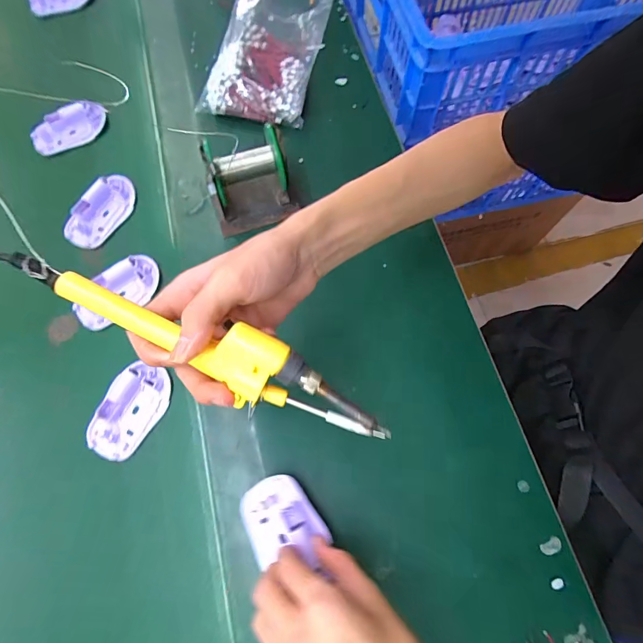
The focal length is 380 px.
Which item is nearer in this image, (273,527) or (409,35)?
(273,527)

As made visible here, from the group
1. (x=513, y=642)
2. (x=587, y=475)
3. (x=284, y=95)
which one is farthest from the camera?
(x=284, y=95)

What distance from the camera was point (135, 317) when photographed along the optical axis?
232mm

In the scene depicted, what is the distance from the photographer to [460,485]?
1.158 ft

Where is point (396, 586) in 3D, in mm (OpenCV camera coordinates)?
(66, 231, 332)

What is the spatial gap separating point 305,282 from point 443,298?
0.209 meters

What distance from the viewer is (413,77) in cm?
50.4

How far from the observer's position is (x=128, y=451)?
0.370 metres

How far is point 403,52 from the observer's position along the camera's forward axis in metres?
0.515

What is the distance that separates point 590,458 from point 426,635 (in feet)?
0.714

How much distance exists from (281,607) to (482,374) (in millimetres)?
276

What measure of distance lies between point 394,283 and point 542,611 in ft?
1.078

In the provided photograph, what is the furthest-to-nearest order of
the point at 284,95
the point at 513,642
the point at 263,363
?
the point at 284,95
the point at 513,642
the point at 263,363

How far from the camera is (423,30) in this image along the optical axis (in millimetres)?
444

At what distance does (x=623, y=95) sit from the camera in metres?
0.262

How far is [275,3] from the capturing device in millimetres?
523

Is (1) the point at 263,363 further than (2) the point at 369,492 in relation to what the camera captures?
No

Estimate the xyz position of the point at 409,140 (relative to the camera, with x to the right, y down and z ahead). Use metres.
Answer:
(0.133, -0.273, 0.573)

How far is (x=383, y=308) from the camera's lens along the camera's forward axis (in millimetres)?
432

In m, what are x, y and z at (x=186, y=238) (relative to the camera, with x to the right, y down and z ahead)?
(-0.168, -0.103, 0.471)

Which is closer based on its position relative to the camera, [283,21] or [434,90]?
[434,90]

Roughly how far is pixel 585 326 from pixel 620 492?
0.157 metres

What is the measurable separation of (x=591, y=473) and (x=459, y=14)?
93.3cm
